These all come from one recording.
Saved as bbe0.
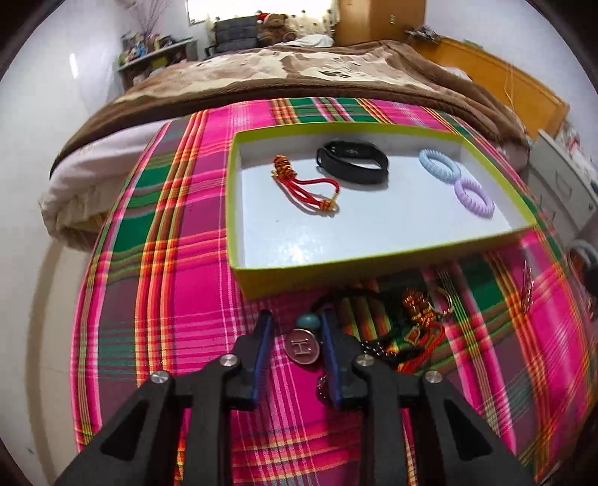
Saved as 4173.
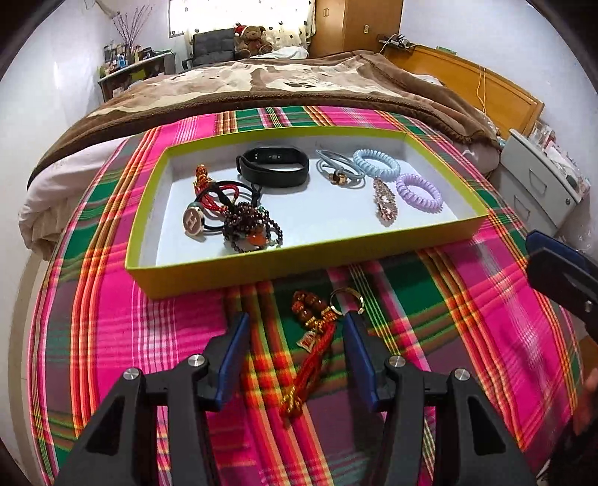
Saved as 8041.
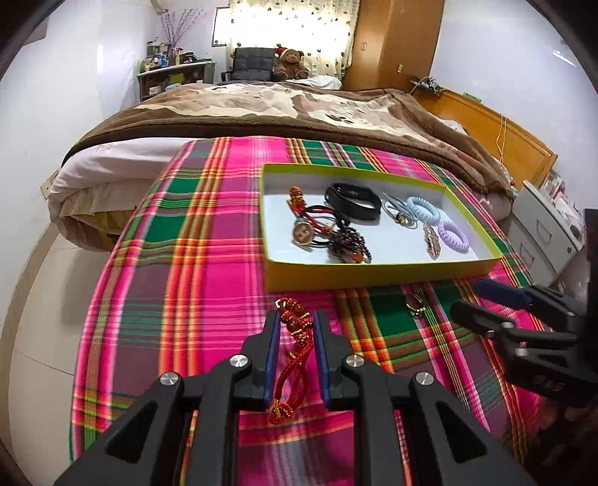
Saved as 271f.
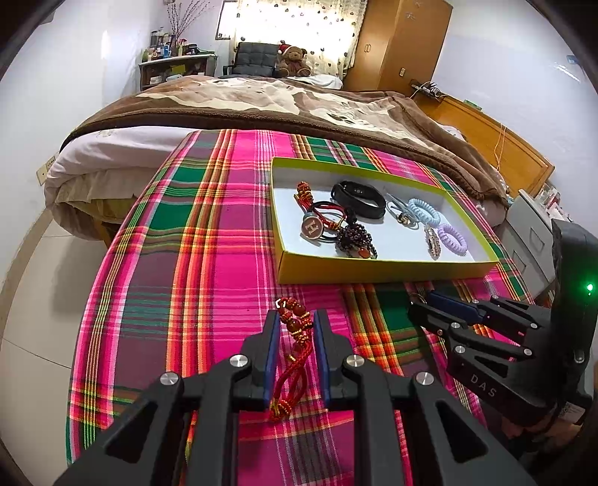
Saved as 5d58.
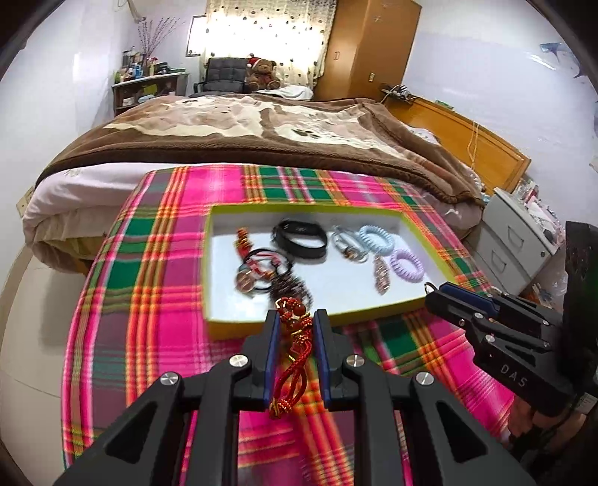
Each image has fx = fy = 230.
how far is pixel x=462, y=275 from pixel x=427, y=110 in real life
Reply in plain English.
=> Around 171.2 cm, point to point.
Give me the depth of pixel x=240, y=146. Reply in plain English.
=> Estimated at 49.4 cm.
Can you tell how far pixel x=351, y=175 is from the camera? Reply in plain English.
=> The camera is 45.8 cm from pixel x=351, y=175.
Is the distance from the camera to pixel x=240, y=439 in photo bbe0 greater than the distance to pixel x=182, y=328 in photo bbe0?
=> No.
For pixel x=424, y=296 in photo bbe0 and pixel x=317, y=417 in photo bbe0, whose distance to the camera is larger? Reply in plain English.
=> Pixel x=424, y=296 in photo bbe0 is the more distant one.
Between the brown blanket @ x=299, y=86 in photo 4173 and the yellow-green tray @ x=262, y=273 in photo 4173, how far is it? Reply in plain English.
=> It comes to 87.2 cm.
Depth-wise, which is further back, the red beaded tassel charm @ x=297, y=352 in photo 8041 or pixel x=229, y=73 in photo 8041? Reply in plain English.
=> Looks like pixel x=229, y=73 in photo 8041.
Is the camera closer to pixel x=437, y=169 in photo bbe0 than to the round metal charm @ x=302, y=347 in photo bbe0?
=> No.
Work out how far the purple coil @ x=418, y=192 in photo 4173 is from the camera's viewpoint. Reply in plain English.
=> The depth is 20.6 cm.
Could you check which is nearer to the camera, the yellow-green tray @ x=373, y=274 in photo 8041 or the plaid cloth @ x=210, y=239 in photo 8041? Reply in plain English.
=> The yellow-green tray.
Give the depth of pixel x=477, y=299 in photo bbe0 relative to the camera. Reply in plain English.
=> About 12.9 cm.
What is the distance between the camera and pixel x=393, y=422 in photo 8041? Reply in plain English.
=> Roughly 4.7 cm.
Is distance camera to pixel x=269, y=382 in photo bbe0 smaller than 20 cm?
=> Yes.
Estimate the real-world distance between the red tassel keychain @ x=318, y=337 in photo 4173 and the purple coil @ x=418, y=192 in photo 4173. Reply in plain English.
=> Straight line: 18.1 cm.
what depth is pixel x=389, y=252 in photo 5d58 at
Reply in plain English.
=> The camera is 29.1 cm from pixel x=389, y=252 in photo 5d58.
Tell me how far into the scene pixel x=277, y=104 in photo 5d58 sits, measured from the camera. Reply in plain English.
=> Approximately 138.0 cm.
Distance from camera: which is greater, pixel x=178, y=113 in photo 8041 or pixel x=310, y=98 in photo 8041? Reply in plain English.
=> The more distant is pixel x=310, y=98 in photo 8041.
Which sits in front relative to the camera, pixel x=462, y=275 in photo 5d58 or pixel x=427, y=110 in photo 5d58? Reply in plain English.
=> That would be pixel x=462, y=275 in photo 5d58.
